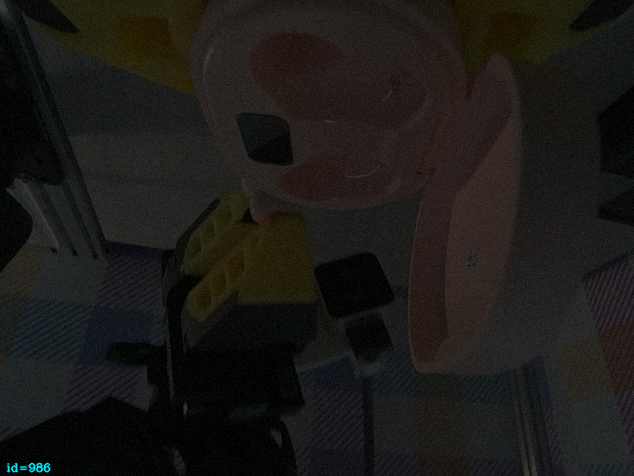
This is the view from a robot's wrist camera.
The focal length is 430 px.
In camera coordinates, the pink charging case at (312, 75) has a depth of 6.1 cm.
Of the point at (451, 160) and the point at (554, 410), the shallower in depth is the point at (451, 160).
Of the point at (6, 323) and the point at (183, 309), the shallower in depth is the point at (183, 309).
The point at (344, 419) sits 68.0 cm from the camera.
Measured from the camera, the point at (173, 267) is 21.7 cm away.
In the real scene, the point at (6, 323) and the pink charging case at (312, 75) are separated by 73.0 cm, point to point.
